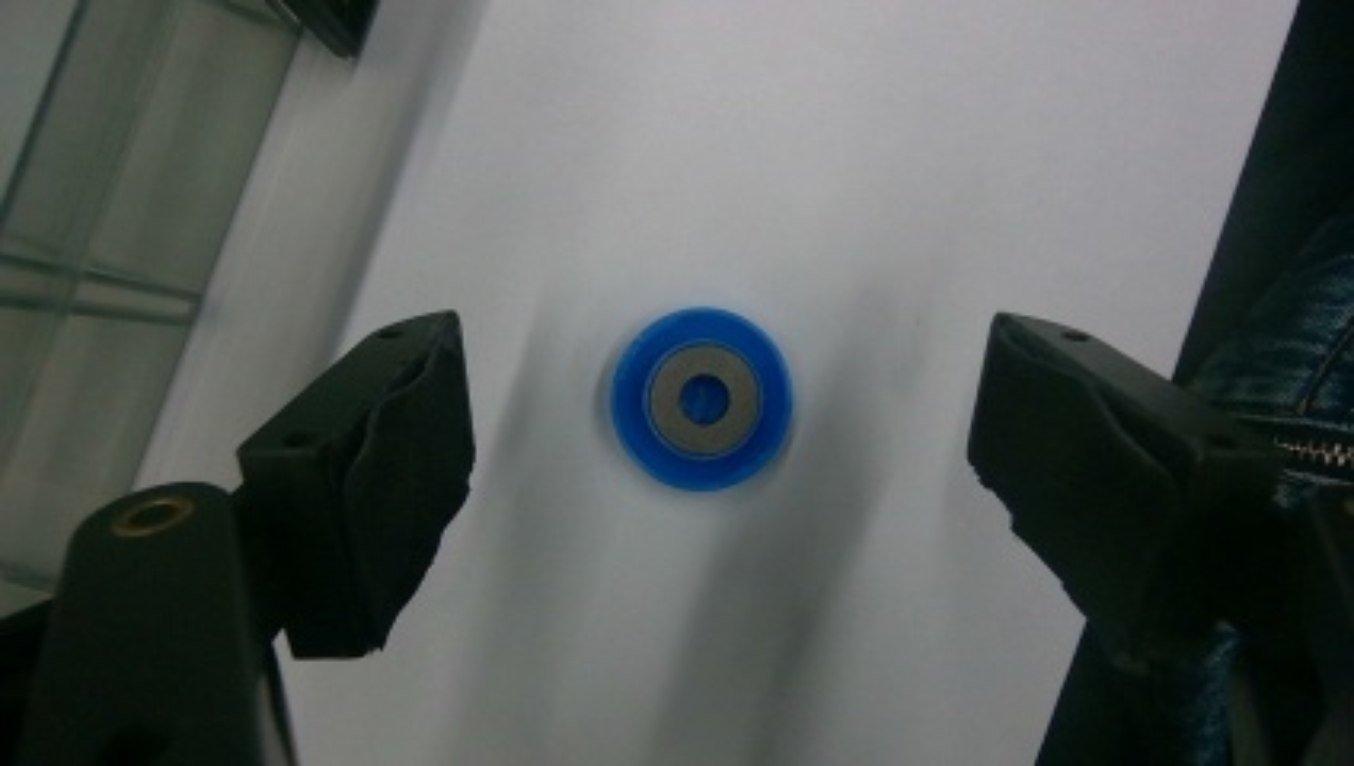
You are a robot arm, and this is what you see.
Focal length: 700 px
the blue disc width (real) (centimetres)	2.9
viewer distance to the blue disc (centimetres)	11.3
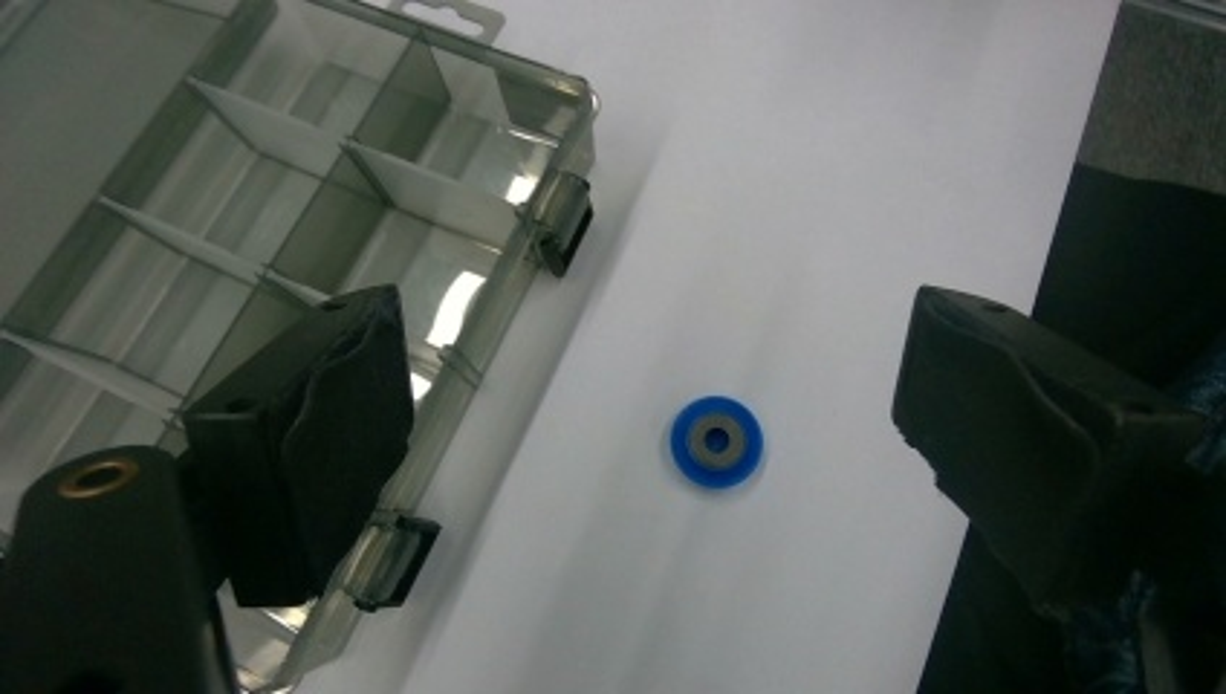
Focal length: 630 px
viewer distance to the blue disc (centimetres)	20.3
